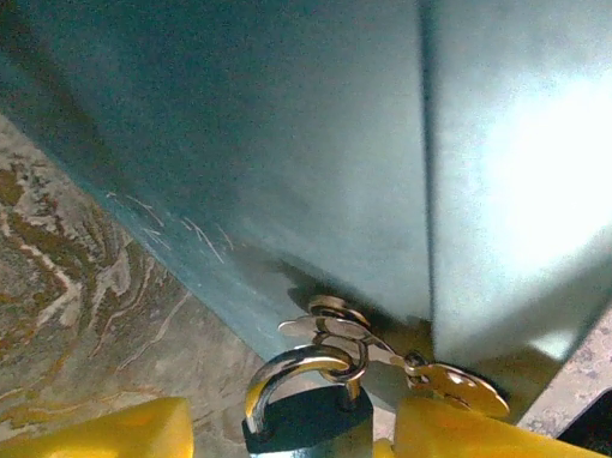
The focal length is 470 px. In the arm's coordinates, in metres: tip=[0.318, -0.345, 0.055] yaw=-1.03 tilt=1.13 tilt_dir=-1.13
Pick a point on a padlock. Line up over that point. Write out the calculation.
Padlock: pixel (310, 449)
Going straight down, the gripper lands at: (146, 362)
Offset right in the picture ≈ -0.007 m (as if seen from straight overhead; perspective puts the point's pixel right of the landing spot)
Offset up in the picture ≈ 0.003 m
Picture right, in the arm's axes = (cos(yaw), sin(yaw)) = (cos(-1.03), sin(-1.03)) = (0.515, -0.857)
Picture up, in the arm's axes = (-sin(yaw), cos(yaw)) = (0.857, 0.515)
Move = offset right × picture right + offset up × picture up = -0.007 × (0.515, -0.857) + 0.003 × (0.857, 0.515) = (-0.001, 0.008) m
Goal = tip + move = (0.318, -0.345) + (-0.001, 0.008) = (0.317, -0.337) m
Distance to move = √((-0.001)² + 0.008²) = 0.008 m
Lined up before the move (within 0.02 m)? 0.008 < 0.02, so yes
